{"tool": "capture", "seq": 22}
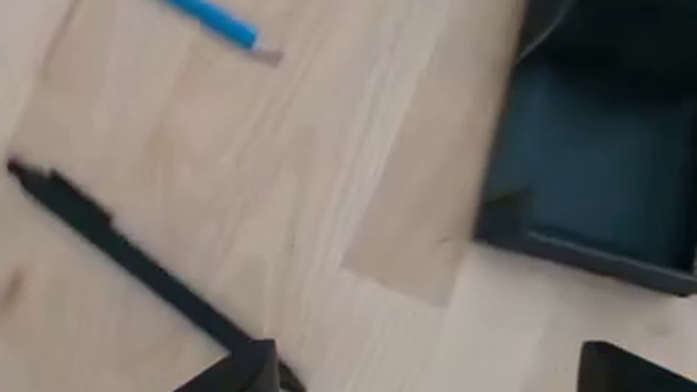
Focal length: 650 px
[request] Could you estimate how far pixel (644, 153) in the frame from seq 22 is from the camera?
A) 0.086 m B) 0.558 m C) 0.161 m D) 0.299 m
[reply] D)
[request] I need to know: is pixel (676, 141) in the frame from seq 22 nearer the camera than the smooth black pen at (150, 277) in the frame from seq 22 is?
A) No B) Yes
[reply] A)
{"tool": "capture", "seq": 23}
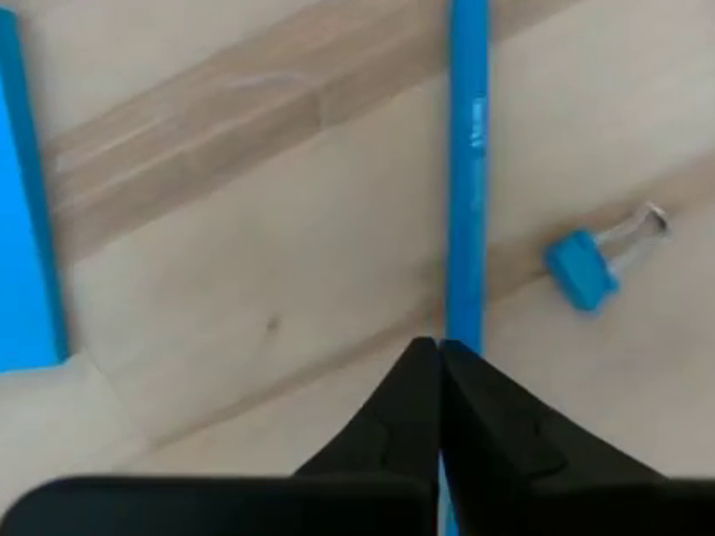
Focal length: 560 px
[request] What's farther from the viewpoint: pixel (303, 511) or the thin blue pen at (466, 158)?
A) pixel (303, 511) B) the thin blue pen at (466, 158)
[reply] B)
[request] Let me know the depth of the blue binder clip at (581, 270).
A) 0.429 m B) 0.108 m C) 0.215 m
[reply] B)
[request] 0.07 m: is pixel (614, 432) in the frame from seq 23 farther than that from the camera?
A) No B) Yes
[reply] B)
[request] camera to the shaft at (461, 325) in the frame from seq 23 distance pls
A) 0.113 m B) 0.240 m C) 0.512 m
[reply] A)
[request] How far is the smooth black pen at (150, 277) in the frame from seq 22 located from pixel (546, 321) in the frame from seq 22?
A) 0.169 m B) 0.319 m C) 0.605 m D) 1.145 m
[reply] A)
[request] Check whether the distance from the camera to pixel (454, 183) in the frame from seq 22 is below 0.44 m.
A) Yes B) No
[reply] A)
